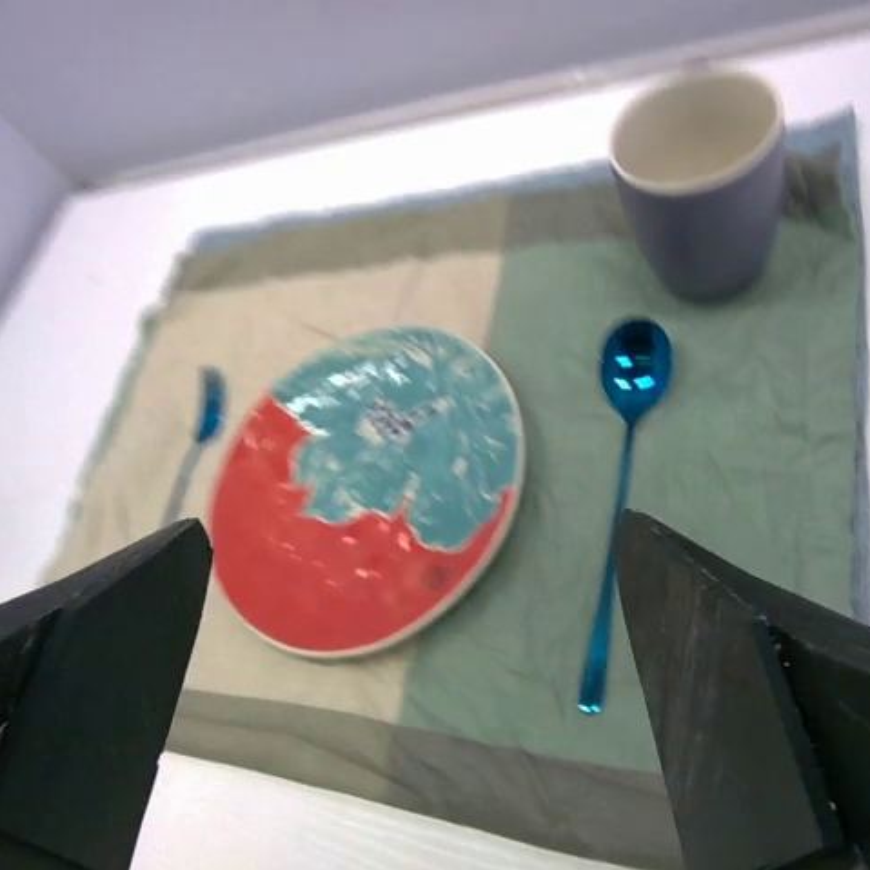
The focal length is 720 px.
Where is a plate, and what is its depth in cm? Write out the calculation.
Pixel: (369, 489)
Edges: (227, 597), (508, 386)
Apparent span = √((508 − 227)² + (597 − 386)²) = 351 px
Real span ≈ 20.6 cm
Distance = focal length × real span ÷ apparent span = 720 × 20.6 ÷ 351 = 42.3 cm
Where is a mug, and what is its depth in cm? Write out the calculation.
Pixel: (696, 146)
Edges: (697, 66), (697, 300)
Apparent span = 300 − 66 = 234 px
Real span ≈ 11.8 cm
Distance = focal length × real span ÷ apparent span = 720 × 11.8 ÷ 234 = 36.3 cm
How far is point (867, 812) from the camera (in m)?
0.064
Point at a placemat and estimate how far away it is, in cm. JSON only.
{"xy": [458, 725], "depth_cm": 34.6}
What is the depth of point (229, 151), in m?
0.731
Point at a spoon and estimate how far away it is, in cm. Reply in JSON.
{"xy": [636, 353], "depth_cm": 38.5}
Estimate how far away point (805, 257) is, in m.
0.391
